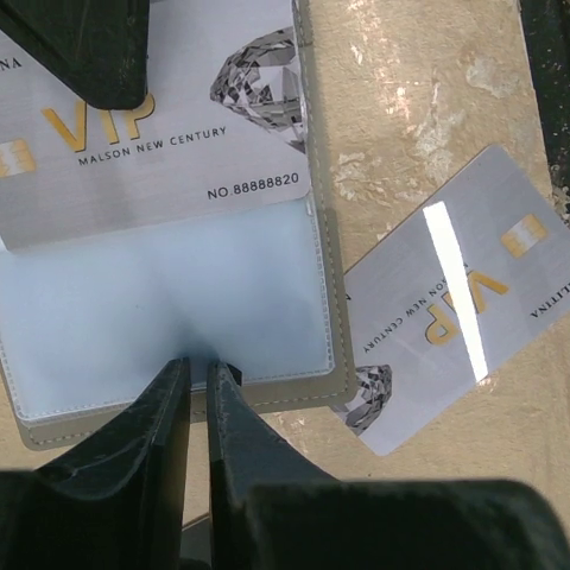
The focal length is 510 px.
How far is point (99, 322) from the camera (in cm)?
14.7
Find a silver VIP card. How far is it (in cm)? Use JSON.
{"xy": [476, 273], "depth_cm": 14.7}
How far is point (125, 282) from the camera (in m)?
0.14
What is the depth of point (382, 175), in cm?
14.1
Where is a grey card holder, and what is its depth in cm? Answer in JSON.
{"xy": [147, 219], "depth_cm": 13.9}
